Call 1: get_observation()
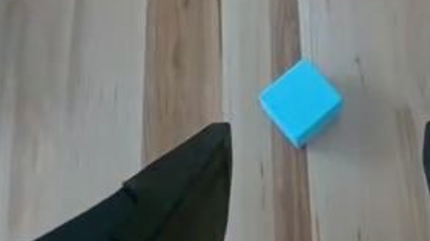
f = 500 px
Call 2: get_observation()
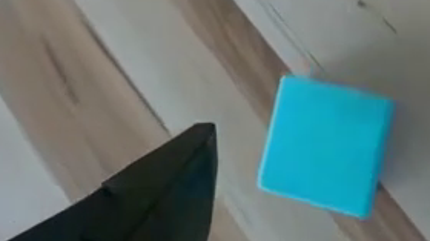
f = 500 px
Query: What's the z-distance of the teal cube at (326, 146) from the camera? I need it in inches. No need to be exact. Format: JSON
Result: {"value_in": 5}
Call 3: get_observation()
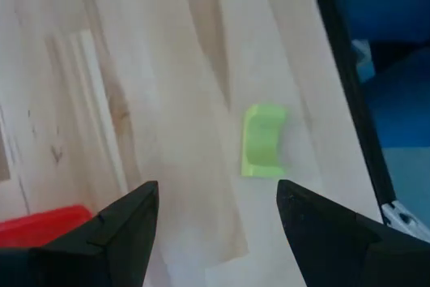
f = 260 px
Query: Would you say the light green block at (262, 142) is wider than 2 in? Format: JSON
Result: {"value": false}
